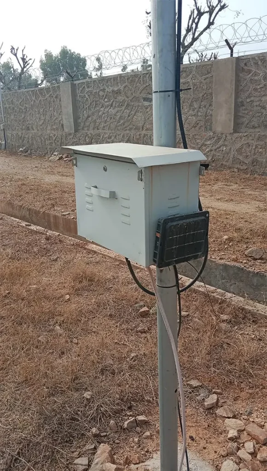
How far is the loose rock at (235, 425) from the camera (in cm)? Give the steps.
Edge pixels: (224, 423), (245, 425)
Physical span ~ 11.2 cm
Span in the image = sqrt((245 - 224)**2 + (425 - 423)**2) = 21 px
Focal length ~ 410 px
Depth = focal length * physical span / span in the image = 410 * 11.2 / 21 = 218.7 cm
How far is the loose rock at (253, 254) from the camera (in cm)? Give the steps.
Edge pixels: (245, 251), (264, 255)
Physical span ~ 19.0 cm
Span in the image = sqrt((264 - 245)**2 + (255 - 251)**2) = 19 px
Depth = focal length * physical span / span in the image = 410 * 19.0 / 19 = 410.0 cm
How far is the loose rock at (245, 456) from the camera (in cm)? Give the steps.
Edge pixels: (238, 450), (250, 461)
Physical span ~ 7.6 cm
Span in the image = sqrt((250 - 238)**2 + (461 - 450)**2) = 16 px
Depth = focal length * physical span / span in the image = 410 * 7.6 / 16 = 194.8 cm
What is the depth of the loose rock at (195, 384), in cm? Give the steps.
Edge pixels: (187, 385), (200, 382)
Physical span ~ 8.3 cm
Span in the image = sqrt((200 - 187)**2 + (385 - 382)**2) = 13 px
Depth = focal length * physical span / span in the image = 410 * 8.3 / 13 = 261.8 cm
